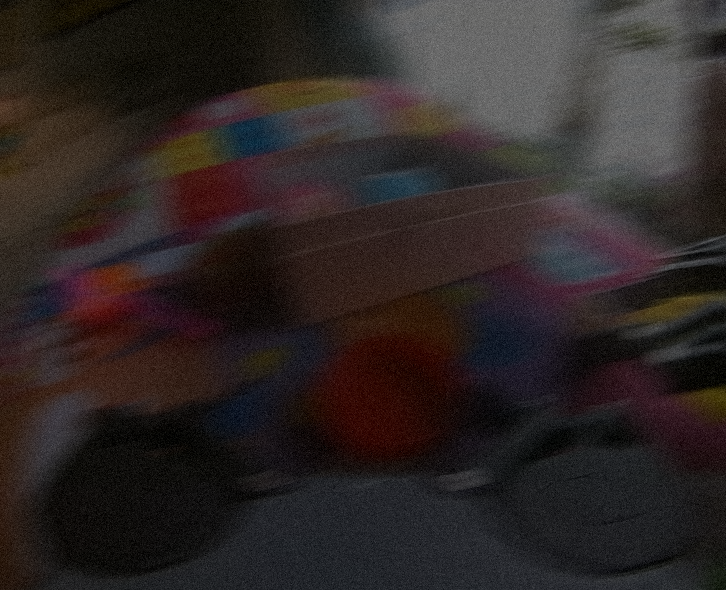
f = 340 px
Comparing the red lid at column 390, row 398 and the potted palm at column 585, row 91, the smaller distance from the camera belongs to the red lid.
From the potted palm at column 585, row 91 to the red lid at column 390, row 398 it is 75.3 inches.
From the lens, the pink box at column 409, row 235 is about 8.0 inches away.
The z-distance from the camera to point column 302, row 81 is 23.3 inches.
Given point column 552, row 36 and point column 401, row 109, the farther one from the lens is point column 552, row 36.
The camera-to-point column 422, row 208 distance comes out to 7.8 inches.
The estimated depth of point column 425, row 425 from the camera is 5.5 inches.
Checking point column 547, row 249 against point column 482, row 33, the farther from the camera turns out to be point column 482, row 33.
